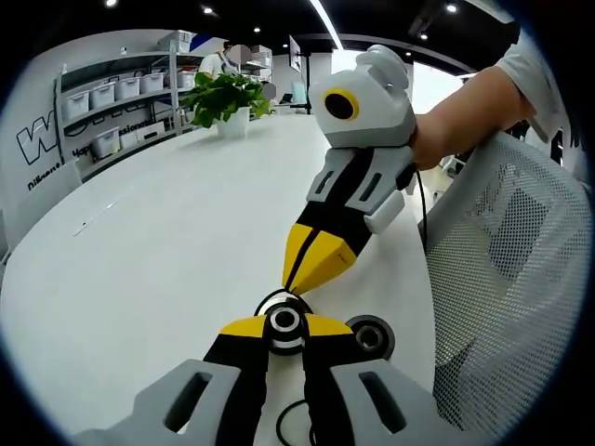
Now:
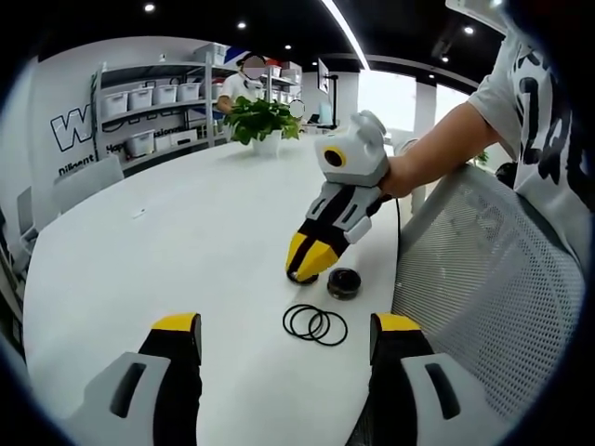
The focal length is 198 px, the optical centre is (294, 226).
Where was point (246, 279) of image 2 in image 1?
[196, 339]
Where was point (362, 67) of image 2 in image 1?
[335, 47]
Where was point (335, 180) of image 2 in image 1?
[343, 144]
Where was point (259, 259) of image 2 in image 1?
[215, 299]
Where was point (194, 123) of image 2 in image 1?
[161, 115]
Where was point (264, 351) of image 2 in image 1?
out of view
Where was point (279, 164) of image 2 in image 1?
[247, 145]
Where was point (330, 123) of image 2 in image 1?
[304, 101]
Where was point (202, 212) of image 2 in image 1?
[145, 218]
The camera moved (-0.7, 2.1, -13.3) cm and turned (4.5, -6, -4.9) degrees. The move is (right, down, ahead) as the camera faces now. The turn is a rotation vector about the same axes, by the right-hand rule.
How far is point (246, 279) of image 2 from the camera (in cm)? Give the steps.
In image 1: (196, 339)
Lens distortion: too large to triangulate
Depth ≈ 25.7 cm
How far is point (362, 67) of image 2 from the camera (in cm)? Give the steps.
In image 1: (335, 47)
Lens distortion: too large to triangulate
Depth ≈ 385.9 cm
